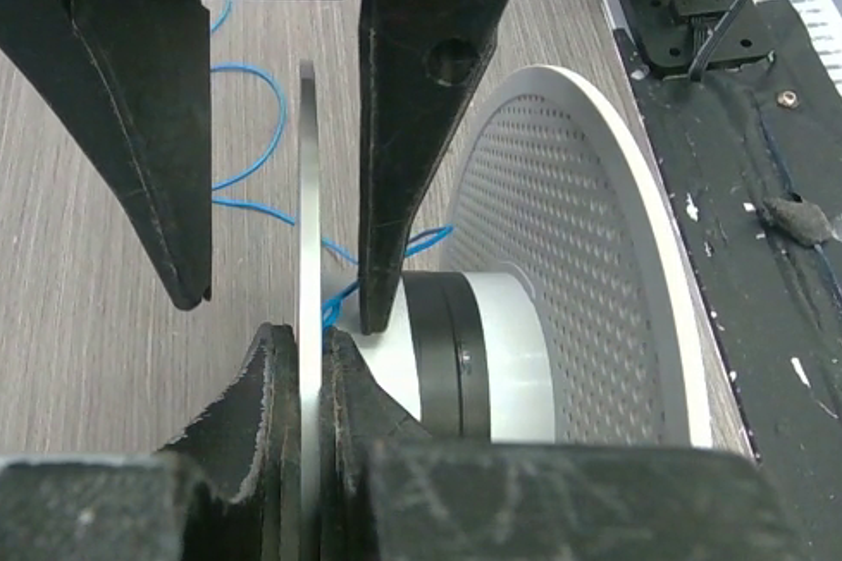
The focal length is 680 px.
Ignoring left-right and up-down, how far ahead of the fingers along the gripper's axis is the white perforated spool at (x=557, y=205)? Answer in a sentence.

Along where the gripper points, the separation between its tips and the white perforated spool at (x=557, y=205) is 33 mm.

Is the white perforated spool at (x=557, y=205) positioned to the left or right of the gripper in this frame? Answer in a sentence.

To center on the white perforated spool at (x=557, y=205), the arm must translate right.

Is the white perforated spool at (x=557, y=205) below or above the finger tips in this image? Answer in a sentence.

In the image, the white perforated spool at (x=557, y=205) is above the finger tips.

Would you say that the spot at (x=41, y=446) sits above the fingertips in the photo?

No.

